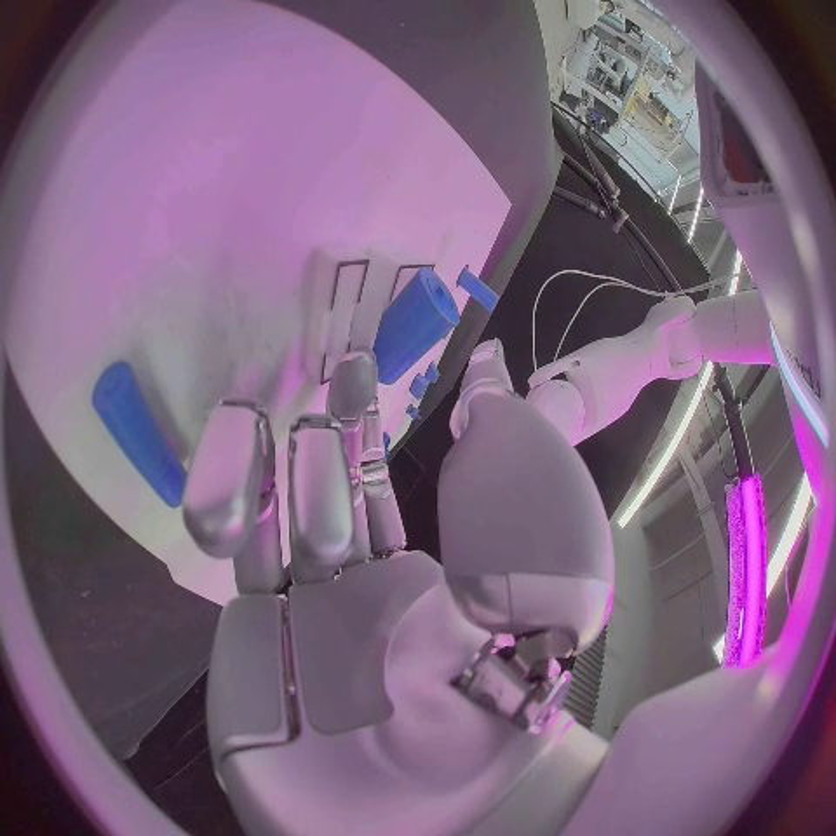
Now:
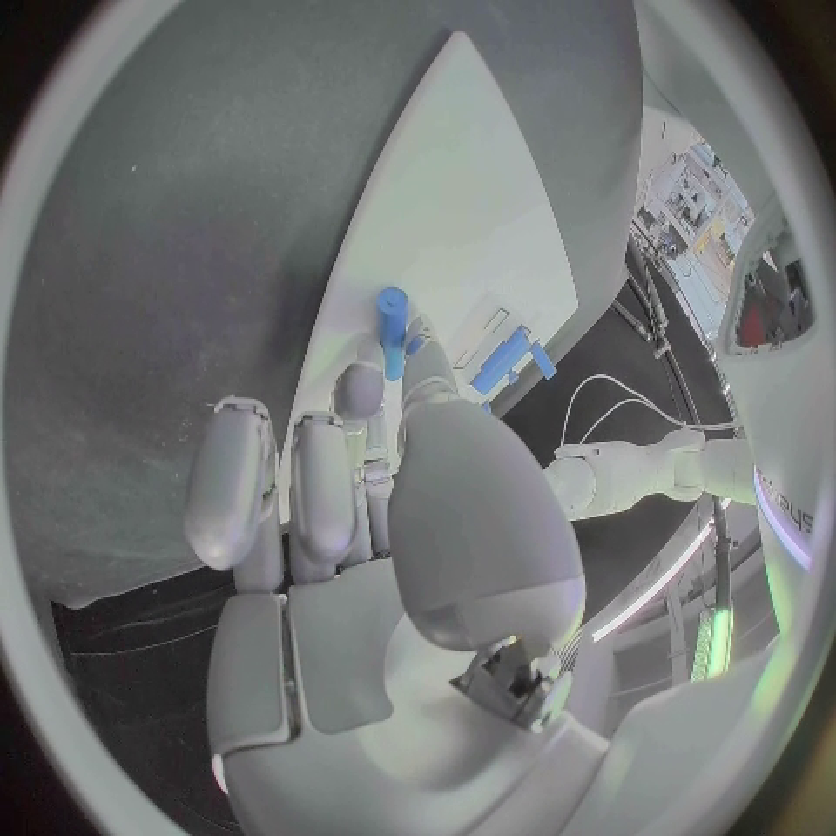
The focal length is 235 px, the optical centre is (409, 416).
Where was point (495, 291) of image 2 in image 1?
[331, 246]
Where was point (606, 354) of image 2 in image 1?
[563, 243]
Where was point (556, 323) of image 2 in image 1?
[486, 237]
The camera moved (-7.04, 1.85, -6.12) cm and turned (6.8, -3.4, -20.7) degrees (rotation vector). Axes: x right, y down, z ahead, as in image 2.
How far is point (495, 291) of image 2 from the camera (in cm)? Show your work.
Match in image 1: (331, 246)
Lens distortion: too large to triangulate
Depth by eye ~ 15.7 cm
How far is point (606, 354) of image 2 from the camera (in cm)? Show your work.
Match in image 1: (563, 243)
Lens distortion: too large to triangulate
Depth by eye ~ 58.7 cm
